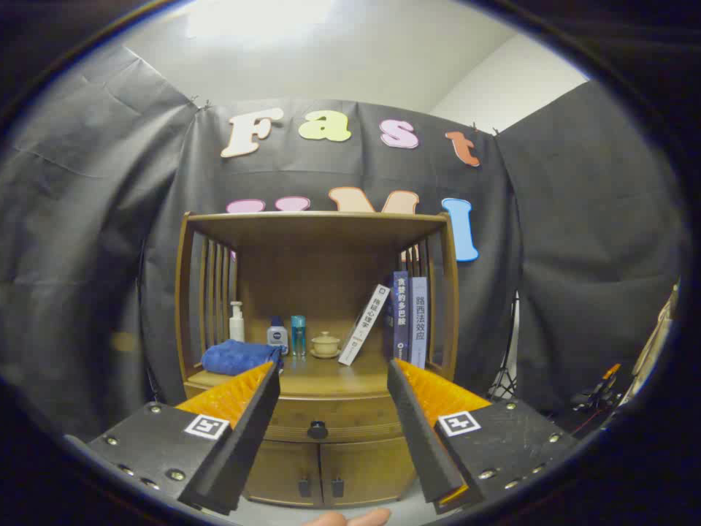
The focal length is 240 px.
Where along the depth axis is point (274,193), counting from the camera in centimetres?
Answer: Maybe 89.7 cm.
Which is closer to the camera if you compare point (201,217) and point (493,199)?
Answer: point (201,217)
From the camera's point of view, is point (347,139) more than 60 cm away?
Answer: Yes.
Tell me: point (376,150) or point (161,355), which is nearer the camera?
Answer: I'd say point (161,355).
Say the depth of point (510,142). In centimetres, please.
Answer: It's 111.3 cm away.
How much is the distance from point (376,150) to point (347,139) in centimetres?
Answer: Approximately 15.3 cm.
